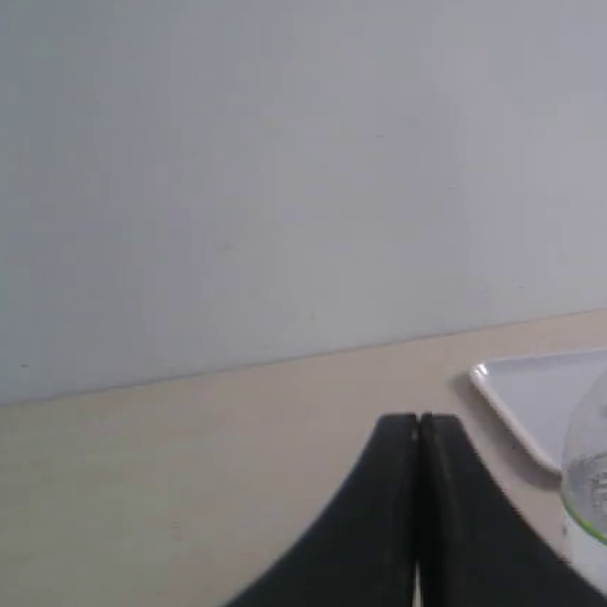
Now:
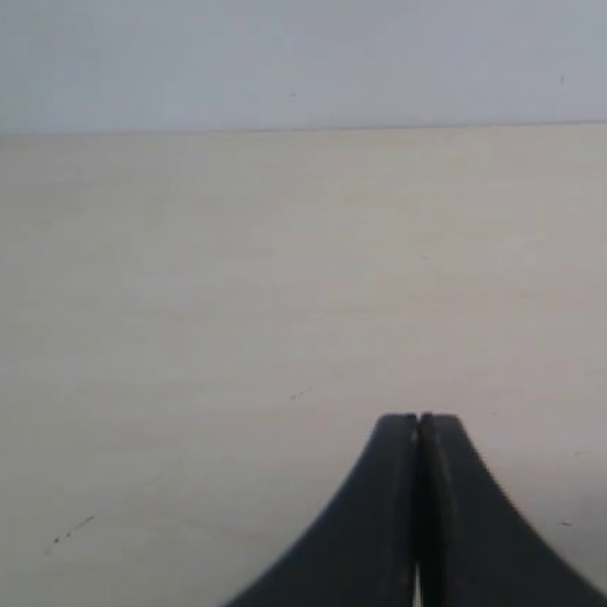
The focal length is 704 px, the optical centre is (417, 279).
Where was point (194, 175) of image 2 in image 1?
out of view
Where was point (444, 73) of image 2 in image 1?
[193, 323]
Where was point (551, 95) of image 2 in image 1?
[304, 330]
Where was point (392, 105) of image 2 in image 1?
[140, 359]
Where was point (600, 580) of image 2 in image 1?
out of view
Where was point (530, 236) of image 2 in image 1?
[289, 486]
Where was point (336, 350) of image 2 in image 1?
out of view
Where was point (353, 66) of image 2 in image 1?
[93, 328]
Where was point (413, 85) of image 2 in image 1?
[162, 338]
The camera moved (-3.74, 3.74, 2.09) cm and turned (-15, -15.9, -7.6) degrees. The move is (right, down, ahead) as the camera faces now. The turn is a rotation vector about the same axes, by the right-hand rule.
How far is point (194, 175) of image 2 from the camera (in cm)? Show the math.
Same point in image 1: out of view, so can't triangulate
Estimated depth ≈ 57.5 cm
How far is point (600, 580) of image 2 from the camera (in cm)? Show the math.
Same point in image 1: out of view, so can't triangulate
Estimated depth ≈ 28.8 cm
